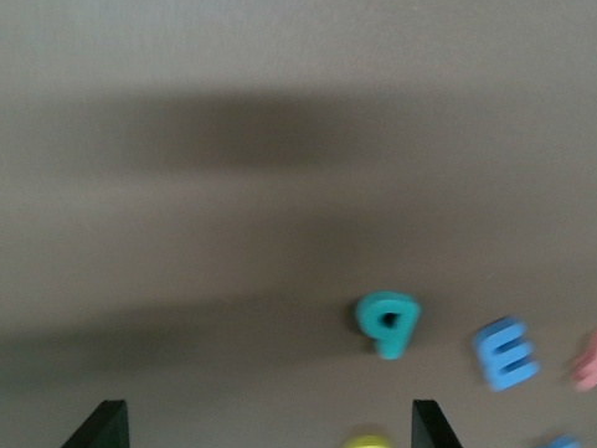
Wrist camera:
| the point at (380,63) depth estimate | 194 millimetres |
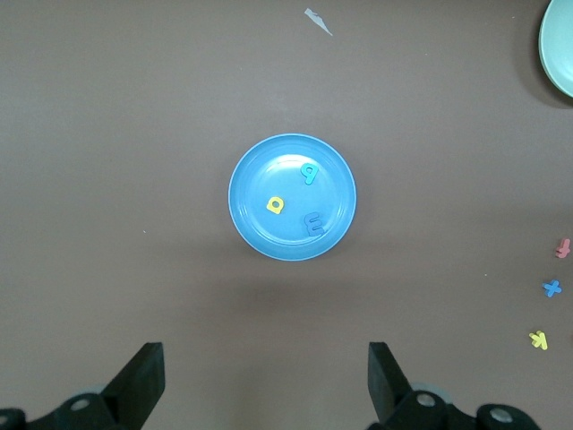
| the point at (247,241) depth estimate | 552 millimetres |
